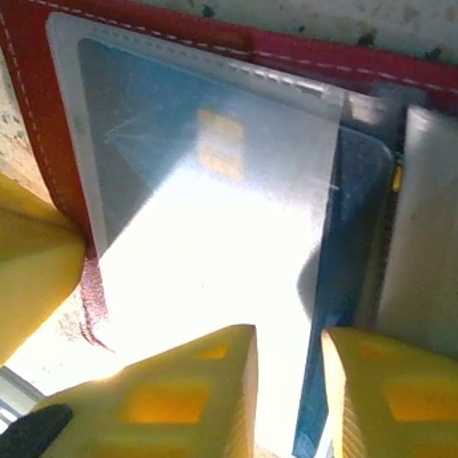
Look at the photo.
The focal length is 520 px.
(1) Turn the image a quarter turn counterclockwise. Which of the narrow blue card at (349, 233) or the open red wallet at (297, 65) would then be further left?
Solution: The open red wallet.
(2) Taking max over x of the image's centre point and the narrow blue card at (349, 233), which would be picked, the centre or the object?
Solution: The object.
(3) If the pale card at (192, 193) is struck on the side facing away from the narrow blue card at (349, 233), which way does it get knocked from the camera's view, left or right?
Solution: Right.
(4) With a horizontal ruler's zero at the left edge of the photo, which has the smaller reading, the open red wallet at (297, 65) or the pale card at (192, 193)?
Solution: The pale card.
